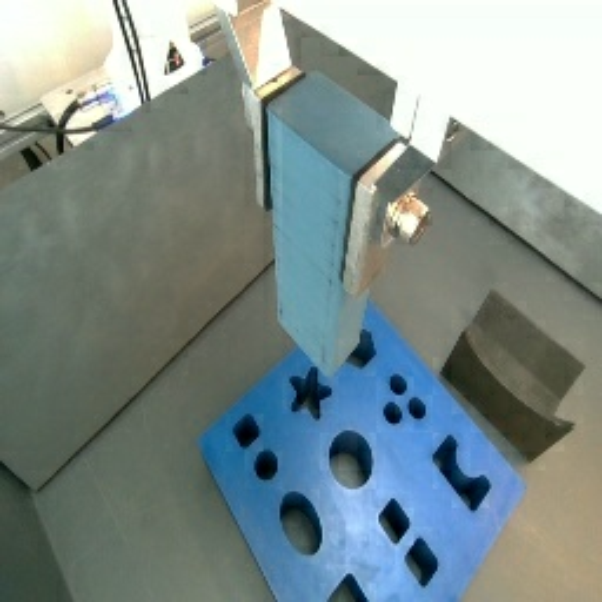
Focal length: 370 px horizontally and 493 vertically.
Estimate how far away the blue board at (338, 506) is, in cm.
32.9
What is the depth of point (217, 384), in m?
0.44
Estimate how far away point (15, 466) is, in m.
0.37
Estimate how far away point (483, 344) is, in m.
0.47
